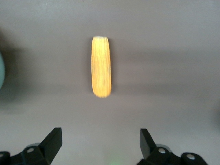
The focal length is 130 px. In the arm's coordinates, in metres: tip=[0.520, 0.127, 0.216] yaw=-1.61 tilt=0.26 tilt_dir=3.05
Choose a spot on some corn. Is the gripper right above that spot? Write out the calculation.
Corn: at (101, 67)
Spot straight below the gripper: (106, 79)
Offset right in the picture: about -0.010 m
Offset up in the picture: about 0.034 m
Picture right, in the arm's axes = (cos(yaw), sin(yaw)) = (cos(-1.61), sin(-1.61)) = (-0.039, -0.999)
Picture up, in the arm's axes = (-sin(yaw), cos(yaw)) = (0.999, -0.039)
Move = offset right * picture right + offset up * picture up = -0.010 * (-0.039, -0.999) + 0.034 * (0.999, -0.039) = (0.034, 0.009) m
Target = tip + move = (0.520, 0.127) + (0.034, 0.009) = (0.554, 0.136) m
Length of the move = sqrt(0.034^2 + 0.009^2) = 0.035 m
Lined up (within 0.02 m)? 0.035 >= 0.02, so no
